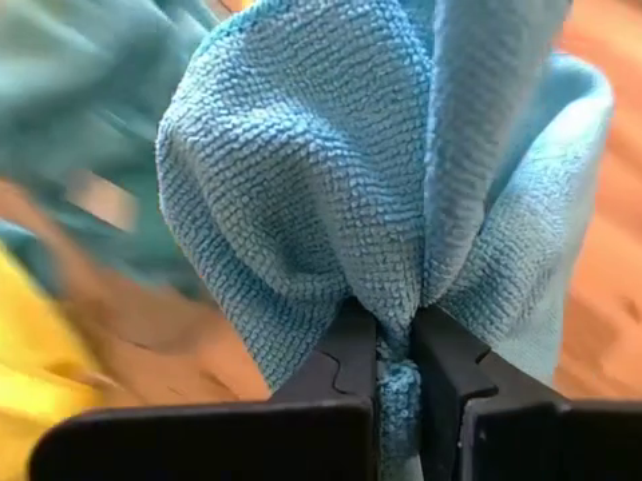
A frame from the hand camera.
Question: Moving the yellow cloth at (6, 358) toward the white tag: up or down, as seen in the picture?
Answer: up

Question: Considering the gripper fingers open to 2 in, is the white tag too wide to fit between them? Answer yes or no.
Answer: No

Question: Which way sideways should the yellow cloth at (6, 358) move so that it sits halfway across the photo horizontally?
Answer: right

